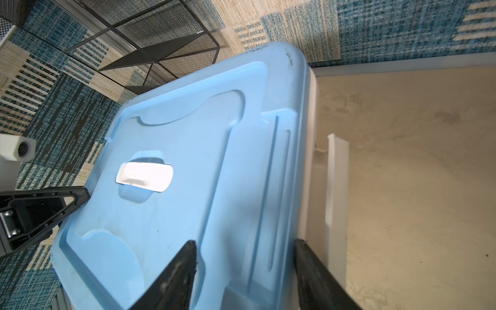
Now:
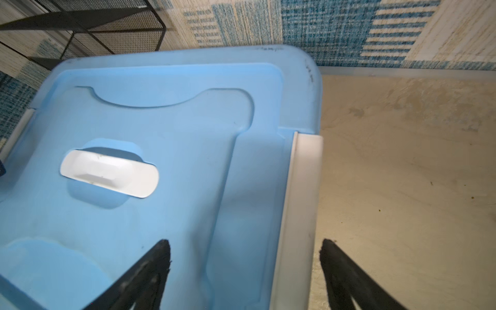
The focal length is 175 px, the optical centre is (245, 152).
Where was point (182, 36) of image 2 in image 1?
[234, 50]
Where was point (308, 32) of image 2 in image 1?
[372, 25]
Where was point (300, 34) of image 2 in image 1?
[362, 28]
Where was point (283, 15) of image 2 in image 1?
[339, 11]
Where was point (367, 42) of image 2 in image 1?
[466, 21]
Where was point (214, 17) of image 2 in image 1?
[263, 28]
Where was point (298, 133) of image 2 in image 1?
moved
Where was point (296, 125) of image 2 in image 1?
moved
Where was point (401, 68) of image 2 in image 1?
out of view
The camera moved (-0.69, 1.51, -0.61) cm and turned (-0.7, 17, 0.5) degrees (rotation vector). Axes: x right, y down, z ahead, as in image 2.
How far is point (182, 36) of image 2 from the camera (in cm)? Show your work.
Same point in image 1: (234, 50)
Lens distortion: small, but non-square pixels can throw off triangulation
Depth by eye ≈ 39.8 cm
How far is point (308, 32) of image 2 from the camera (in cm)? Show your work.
Same point in image 1: (372, 25)
Lens distortion: small, but non-square pixels can throw off triangulation
Depth by eye ≈ 31.3 cm
